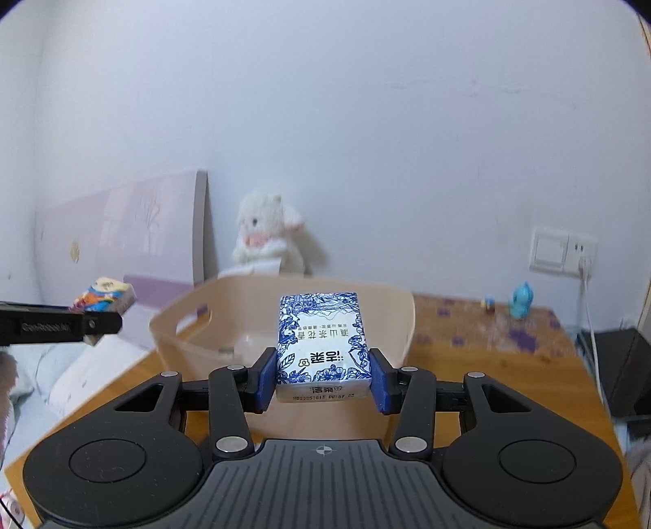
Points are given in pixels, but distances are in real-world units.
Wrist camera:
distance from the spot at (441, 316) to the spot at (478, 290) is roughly 0.132m
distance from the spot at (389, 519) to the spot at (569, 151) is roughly 0.715m
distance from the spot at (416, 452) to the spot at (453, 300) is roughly 0.631m
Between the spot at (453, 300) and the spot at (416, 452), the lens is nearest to the spot at (416, 452).
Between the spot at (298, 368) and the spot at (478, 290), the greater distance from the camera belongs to the spot at (478, 290).
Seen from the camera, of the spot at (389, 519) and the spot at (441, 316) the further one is the spot at (441, 316).
